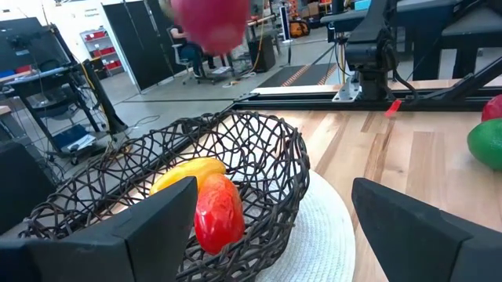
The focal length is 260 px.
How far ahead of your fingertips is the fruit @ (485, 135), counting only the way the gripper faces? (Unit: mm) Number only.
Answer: 209
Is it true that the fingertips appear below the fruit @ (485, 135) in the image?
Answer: yes
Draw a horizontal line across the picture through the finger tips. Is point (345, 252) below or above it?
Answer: below
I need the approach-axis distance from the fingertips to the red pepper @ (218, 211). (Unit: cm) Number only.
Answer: 11.5
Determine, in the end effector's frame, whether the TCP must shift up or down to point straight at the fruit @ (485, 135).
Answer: down
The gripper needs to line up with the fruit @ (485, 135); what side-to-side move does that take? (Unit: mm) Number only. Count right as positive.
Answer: 285
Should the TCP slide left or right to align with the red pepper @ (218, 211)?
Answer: left
